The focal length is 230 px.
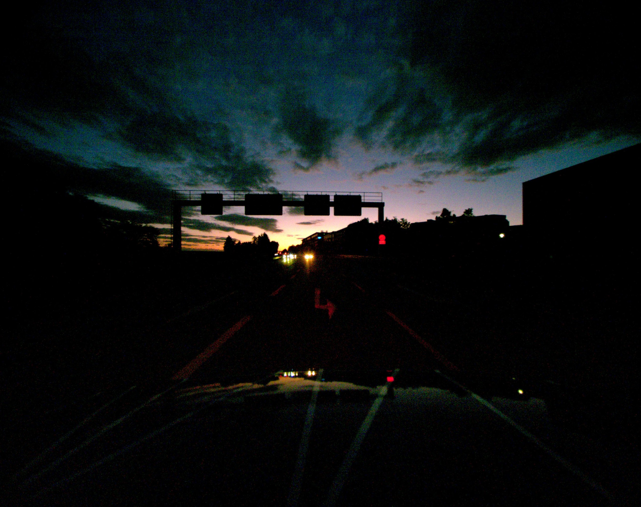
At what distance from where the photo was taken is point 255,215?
24139 mm

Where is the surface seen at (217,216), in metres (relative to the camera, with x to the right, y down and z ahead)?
(-11.03, -4.23, 23.90)

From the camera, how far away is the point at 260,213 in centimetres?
2421

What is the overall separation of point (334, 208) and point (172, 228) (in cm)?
1677

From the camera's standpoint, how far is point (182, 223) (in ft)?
78.7

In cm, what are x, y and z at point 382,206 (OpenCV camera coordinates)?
(646, -527, 2380)

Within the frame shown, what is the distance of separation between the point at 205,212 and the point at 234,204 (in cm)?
351

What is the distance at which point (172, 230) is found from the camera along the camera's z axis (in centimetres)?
2286

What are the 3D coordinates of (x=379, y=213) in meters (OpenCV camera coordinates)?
(6.16, -4.49, 23.87)

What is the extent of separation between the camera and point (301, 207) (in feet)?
78.4

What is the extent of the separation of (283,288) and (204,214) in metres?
17.5

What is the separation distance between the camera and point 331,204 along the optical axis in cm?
2393

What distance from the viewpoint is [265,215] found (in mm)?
24242

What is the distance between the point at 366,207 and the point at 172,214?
66.1 feet

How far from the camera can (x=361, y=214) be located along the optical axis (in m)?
24.8

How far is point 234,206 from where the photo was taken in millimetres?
23598
